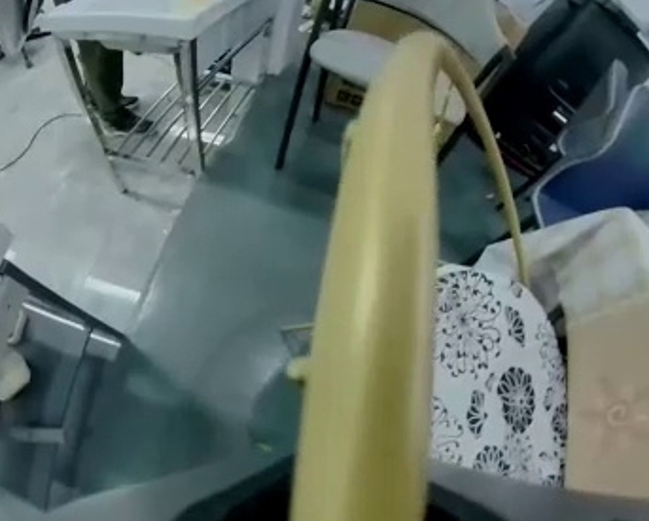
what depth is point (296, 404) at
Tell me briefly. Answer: Looking through the camera, point (296, 404) is about 641 millimetres away.
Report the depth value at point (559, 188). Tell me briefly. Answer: The photo places point (559, 188) at a depth of 610 millimetres.
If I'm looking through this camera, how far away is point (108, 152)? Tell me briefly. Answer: The camera is separated from point (108, 152) by 899 millimetres.
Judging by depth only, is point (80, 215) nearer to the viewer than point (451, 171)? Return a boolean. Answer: True
